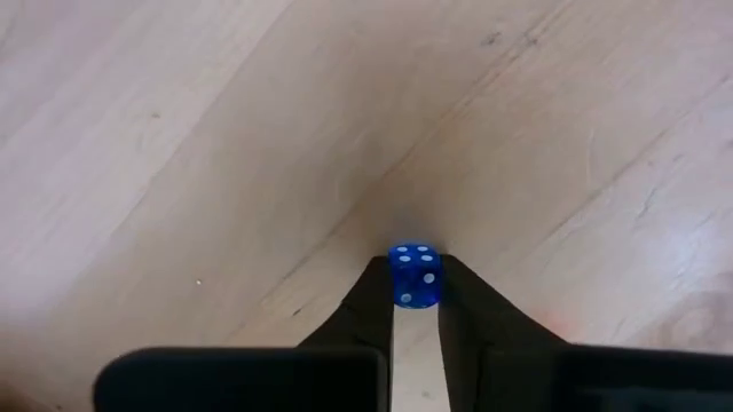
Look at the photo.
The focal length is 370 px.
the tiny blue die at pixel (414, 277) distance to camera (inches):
4
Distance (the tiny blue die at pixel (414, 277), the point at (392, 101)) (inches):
2
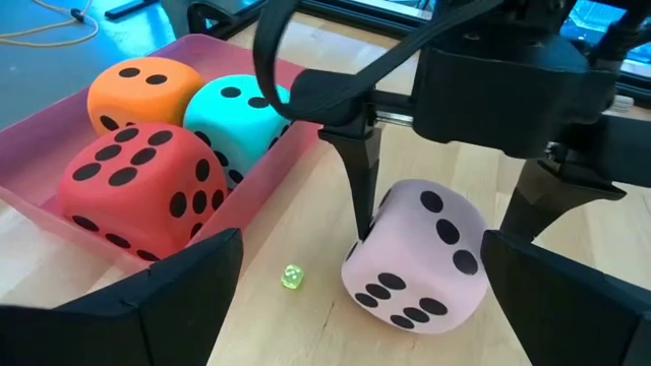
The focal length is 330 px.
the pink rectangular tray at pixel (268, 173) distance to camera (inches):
11
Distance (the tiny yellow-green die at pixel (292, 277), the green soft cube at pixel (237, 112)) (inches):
5
